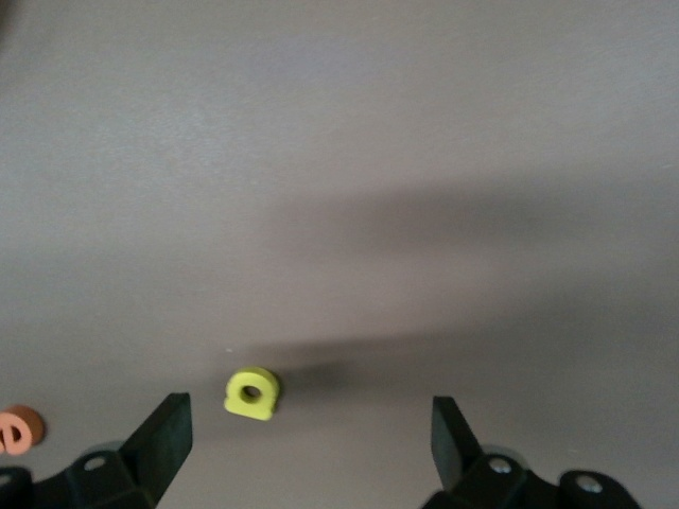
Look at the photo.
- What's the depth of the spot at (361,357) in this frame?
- 0.208m
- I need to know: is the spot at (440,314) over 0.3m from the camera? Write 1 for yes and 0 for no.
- 0
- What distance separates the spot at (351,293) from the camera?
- 0.201m
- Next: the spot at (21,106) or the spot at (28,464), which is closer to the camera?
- the spot at (21,106)
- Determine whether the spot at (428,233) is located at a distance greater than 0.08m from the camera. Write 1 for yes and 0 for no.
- 1
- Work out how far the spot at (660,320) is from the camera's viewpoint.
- 0.197m
